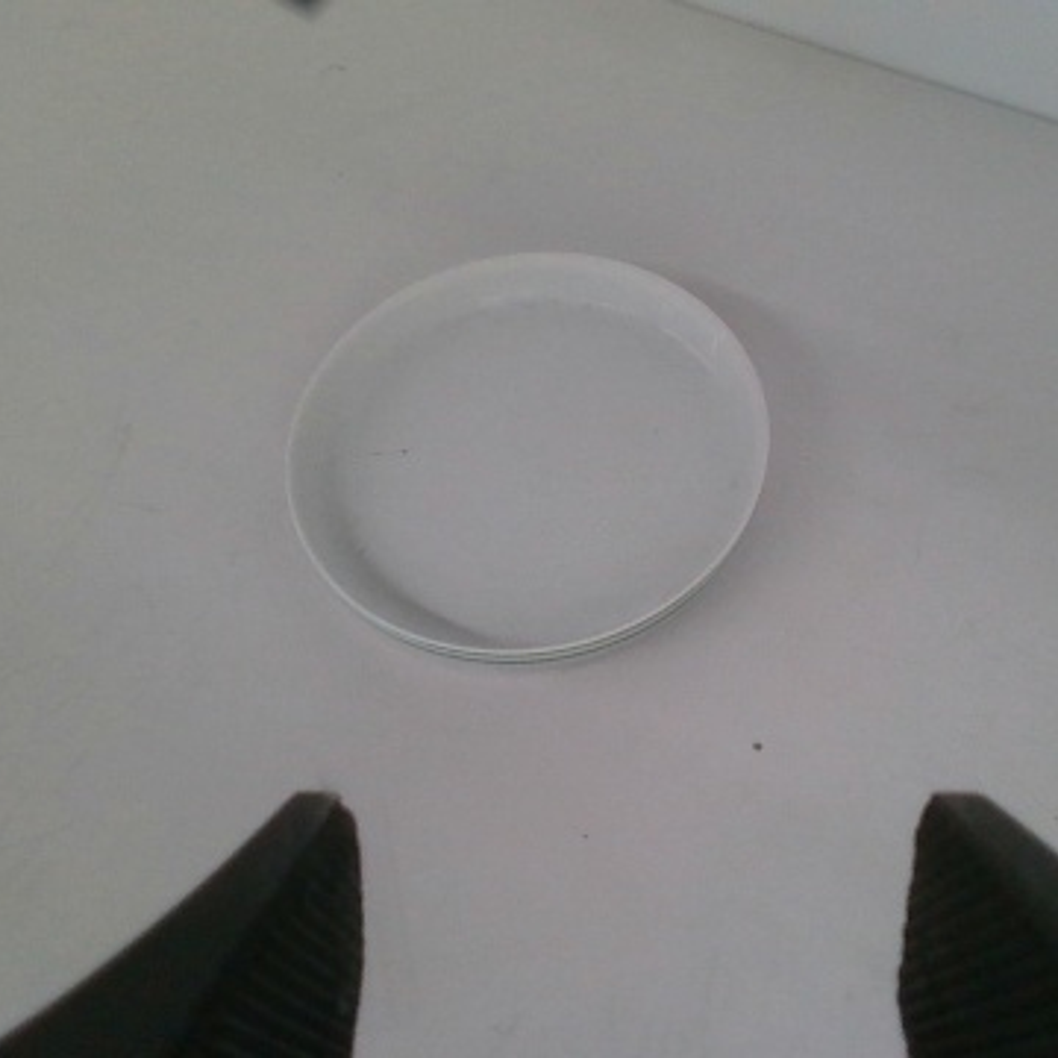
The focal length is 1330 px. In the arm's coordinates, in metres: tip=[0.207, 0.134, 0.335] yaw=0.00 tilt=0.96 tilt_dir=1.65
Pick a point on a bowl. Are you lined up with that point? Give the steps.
Bowl: pixel (527, 451)
Going straight down, the gripper lands: below the picture
Gap right in the picture ≈ -0.057 m
Gap up in the picture ≈ 0.285 m
Picture right, in the arm's axes = (cos(yaw), sin(yaw)) = (cos(0.00), sin(0.00)) = (1.000, 0.000)
Picture up, in the arm's axes = (-sin(yaw), cos(yaw)) = (0.000, 1.000)
Move = gap right × picture right + gap up × picture up = -0.057 × (1.000, 0.000) + 0.285 × (0.000, 1.000) = (-0.057, 0.285) m
Goal = tip + move = (0.207, 0.134) + (-0.057, 0.285) = (0.150, 0.419) m
Length of the move = √((-0.057)² + 0.285²) = 0.291 m
Lined up (within 0.02 m)? 0.291 ≥ 0.02, so no
